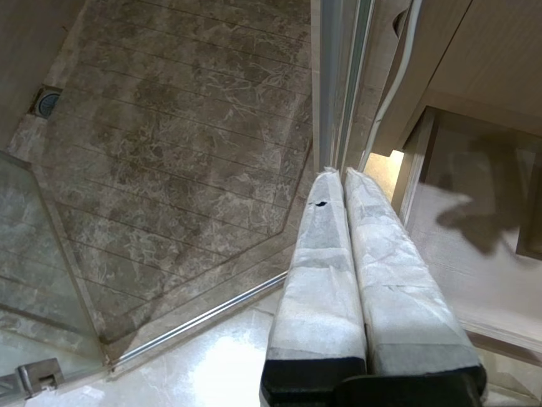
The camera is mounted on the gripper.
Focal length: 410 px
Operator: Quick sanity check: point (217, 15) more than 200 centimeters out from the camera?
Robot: No
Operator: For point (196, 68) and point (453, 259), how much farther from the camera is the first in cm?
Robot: 39.5 centimeters
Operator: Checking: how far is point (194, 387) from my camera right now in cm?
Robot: 96.6 centimeters
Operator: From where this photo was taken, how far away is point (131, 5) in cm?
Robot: 120.8 centimeters
